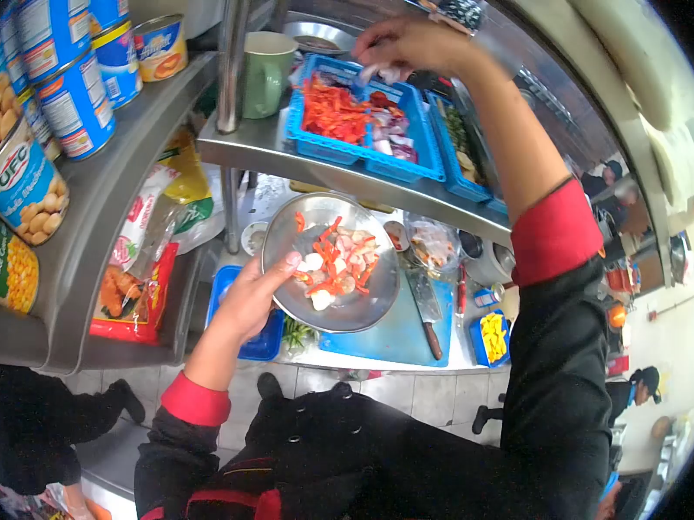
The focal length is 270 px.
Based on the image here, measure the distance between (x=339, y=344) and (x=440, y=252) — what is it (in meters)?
0.399

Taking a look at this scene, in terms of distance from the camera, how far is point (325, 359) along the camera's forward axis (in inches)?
27.52

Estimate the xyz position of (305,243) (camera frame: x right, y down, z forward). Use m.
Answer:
(-0.059, -0.024, 0.376)

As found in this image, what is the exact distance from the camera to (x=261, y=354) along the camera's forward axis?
55.4 cm

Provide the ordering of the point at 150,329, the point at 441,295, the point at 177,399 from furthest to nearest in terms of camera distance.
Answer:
the point at 441,295 > the point at 150,329 > the point at 177,399

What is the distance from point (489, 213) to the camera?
465 millimetres

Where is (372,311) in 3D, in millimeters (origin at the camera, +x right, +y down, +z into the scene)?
(36, 72, 370)

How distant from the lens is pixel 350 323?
35.1 cm

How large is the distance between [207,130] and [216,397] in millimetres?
368

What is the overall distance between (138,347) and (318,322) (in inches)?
13.32

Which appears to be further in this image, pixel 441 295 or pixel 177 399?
pixel 441 295

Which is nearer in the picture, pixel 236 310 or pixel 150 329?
pixel 236 310

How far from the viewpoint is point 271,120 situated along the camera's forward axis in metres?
0.343

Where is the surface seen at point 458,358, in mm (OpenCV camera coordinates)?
(400, 348, 848)

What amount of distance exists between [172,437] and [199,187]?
19.05 inches

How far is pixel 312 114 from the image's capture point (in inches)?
12.84

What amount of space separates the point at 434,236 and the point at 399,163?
1.541 feet

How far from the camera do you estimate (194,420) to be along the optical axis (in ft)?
0.825

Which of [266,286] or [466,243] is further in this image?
[466,243]

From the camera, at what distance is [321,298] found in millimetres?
339

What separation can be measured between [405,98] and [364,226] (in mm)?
276

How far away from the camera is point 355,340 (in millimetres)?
729

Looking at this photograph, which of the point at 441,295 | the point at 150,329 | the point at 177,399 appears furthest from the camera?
the point at 441,295
